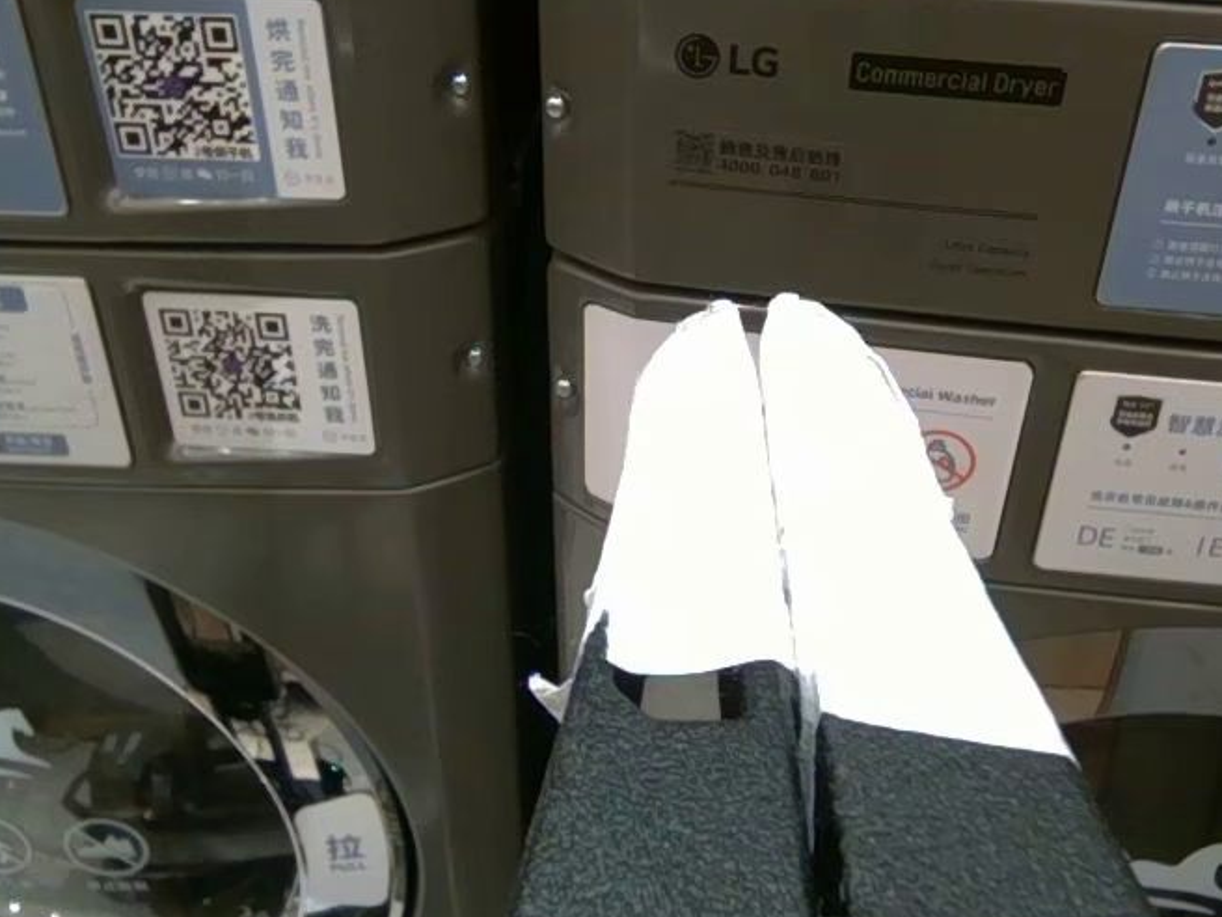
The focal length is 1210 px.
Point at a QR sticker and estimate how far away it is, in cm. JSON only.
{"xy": [256, 355], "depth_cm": 56.6}
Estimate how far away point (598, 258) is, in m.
0.52
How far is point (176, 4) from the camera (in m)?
0.48
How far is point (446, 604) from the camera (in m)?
0.66
